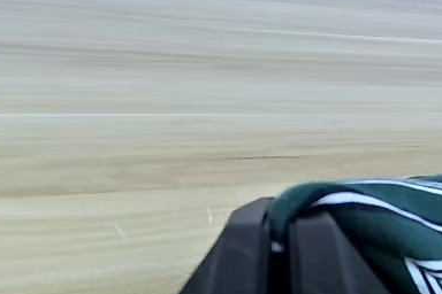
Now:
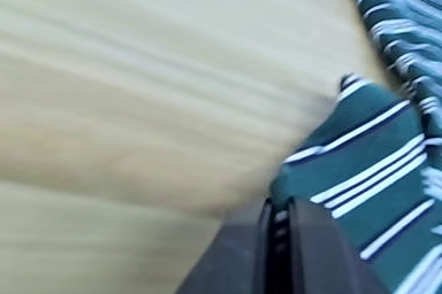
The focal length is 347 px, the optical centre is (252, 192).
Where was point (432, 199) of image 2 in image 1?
out of view
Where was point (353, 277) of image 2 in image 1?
on the gripper
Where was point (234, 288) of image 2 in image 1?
on the gripper
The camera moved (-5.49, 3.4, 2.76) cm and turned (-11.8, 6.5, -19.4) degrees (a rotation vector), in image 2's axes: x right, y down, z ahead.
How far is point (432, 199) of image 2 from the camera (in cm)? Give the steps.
Same point in image 1: out of view, so can't triangulate
Depth by eye: about 14.5 cm
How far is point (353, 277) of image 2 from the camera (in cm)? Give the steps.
Same point in image 1: it moves with the camera, so can't triangulate
Depth by eye: about 6.6 cm
